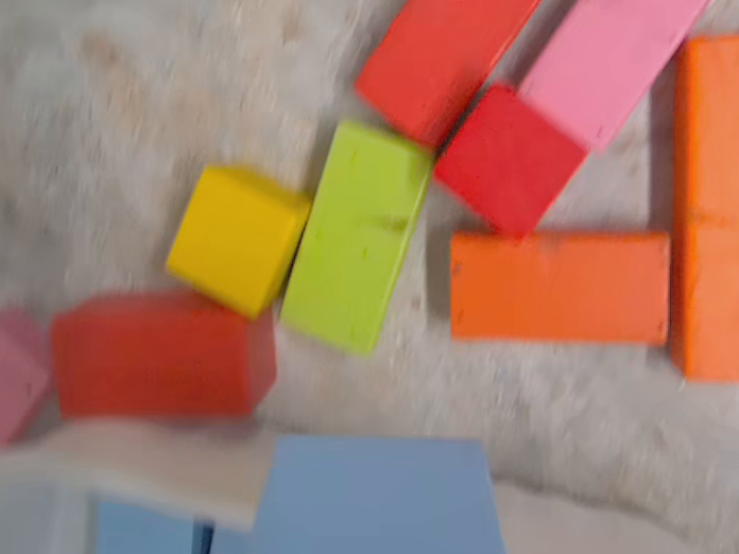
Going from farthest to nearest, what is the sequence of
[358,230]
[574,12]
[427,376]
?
[427,376] > [358,230] > [574,12]

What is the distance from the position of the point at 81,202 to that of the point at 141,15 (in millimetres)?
58

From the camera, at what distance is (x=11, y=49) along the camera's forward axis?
0.22m

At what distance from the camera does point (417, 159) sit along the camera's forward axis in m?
0.20

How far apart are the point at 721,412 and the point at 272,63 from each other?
0.16 metres

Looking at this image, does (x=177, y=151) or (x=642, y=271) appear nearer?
(x=642, y=271)

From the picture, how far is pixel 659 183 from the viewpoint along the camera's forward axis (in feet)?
0.66

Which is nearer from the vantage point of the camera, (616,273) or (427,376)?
(616,273)

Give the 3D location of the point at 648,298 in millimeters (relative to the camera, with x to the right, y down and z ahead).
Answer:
(76, 5, 194)

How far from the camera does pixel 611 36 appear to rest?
0.591ft

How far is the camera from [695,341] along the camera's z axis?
19.5 cm

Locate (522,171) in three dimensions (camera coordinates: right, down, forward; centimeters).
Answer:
(4.0, -2.6, 18.4)

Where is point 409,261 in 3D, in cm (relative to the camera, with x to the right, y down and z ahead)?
(1.2, -0.5, 21.6)

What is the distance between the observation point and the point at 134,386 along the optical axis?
20.9cm

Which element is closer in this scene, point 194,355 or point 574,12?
point 574,12

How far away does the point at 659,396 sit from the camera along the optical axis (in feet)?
0.70

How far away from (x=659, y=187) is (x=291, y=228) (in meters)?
0.11

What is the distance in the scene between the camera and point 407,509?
0.09 m

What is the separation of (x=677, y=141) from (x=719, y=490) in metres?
0.10

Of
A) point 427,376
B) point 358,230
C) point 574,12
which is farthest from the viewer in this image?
point 427,376

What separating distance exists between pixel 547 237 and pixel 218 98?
0.10 meters

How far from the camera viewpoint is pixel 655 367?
21.2 cm
